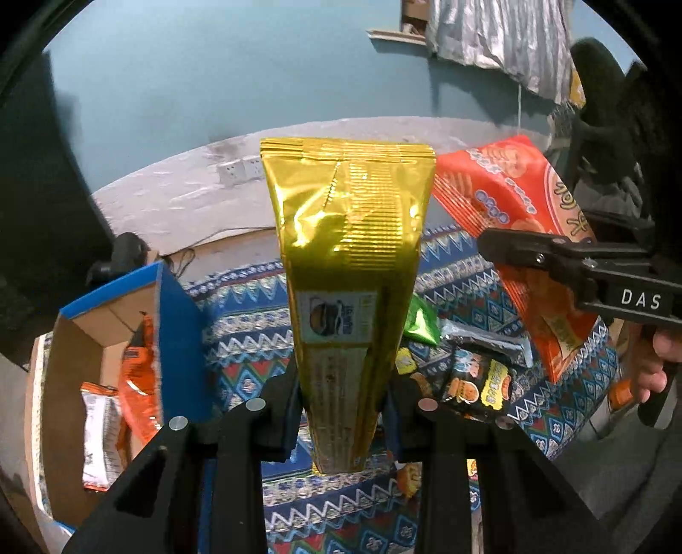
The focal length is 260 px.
(1) Please compare the black pack at (478, 384) and the tall gold foil snack pack at (348, 272) and say which is nearer to the camera. Reply in plain English.
Solution: The nearer to the camera, of the black pack at (478, 384) and the tall gold foil snack pack at (348, 272), is the tall gold foil snack pack.
(2) Please compare the point at (210, 344) and the blue cardboard box at (171, 323) and say which is nearer to the camera. Reply in plain English.
Solution: The nearer to the camera, of the point at (210, 344) and the blue cardboard box at (171, 323), is the blue cardboard box at (171, 323).
(3) Please compare the point at (220, 396) and the blue patterned cloth at (246, 337) and say which is nearer to the camera. Reply in plain English.
Solution: The nearer to the camera, of the point at (220, 396) and the blue patterned cloth at (246, 337), is the point at (220, 396).
(4) Please compare the point at (451, 385) and the point at (380, 486) and say which is nearer to the camera. Reply in plain English.
Solution: The nearer to the camera, of the point at (451, 385) and the point at (380, 486), is the point at (380, 486).
(5) Please compare the point at (485, 263) and the point at (467, 330) and say which is nearer to the camera. Reply in plain English.
Solution: The nearer to the camera, of the point at (485, 263) and the point at (467, 330), is the point at (467, 330).
(6) Depth estimate for the point at (400, 391), please. No need to be exact. Reply in plain English.
Solution: The depth of the point at (400, 391) is 9 cm.
(7) Can you estimate how far the blue cardboard box at (171, 323) is from the tall gold foil snack pack at (348, 272)? No need to be exact. Reply in plain English.
Solution: A string stretched from the tall gold foil snack pack at (348, 272) to the blue cardboard box at (171, 323) would measure 24 cm.
